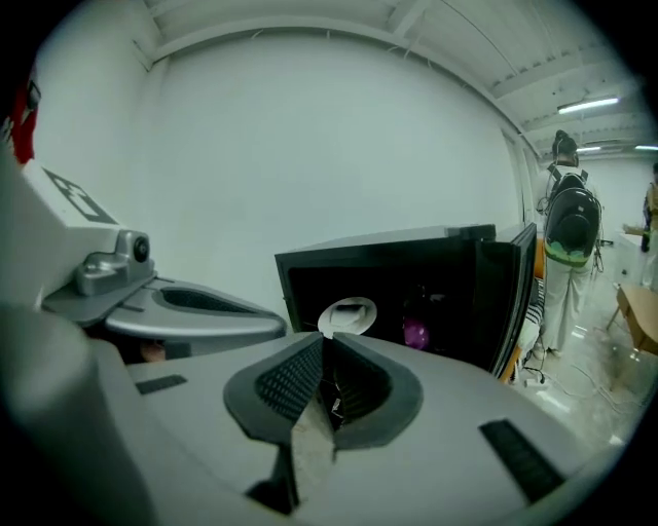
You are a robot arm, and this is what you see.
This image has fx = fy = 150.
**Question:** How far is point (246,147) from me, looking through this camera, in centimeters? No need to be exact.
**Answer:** About 63cm

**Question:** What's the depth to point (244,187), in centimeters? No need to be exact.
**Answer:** About 66cm

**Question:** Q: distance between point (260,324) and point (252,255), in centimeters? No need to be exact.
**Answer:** About 72cm

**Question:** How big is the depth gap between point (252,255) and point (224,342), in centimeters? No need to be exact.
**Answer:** About 65cm

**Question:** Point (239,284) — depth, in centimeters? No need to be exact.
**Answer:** About 72cm

